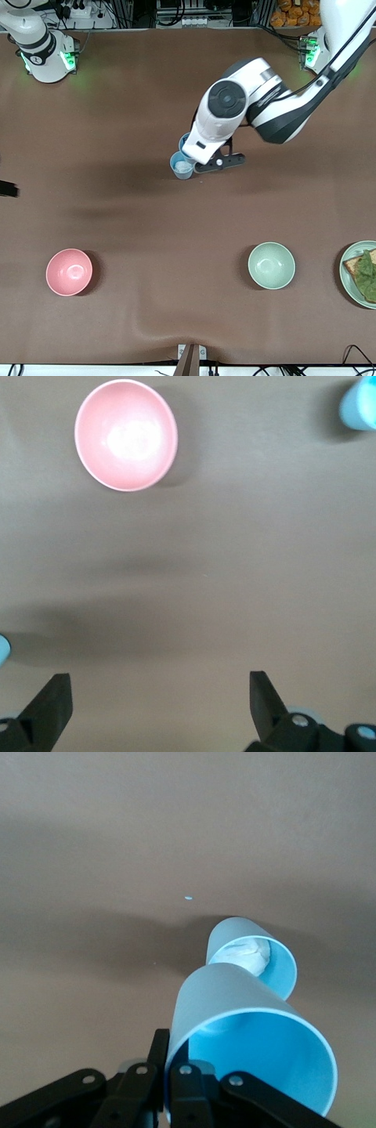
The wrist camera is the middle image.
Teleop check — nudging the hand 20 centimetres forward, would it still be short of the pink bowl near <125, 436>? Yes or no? yes
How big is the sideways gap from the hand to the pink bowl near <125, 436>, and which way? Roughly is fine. left by 7 centimetres
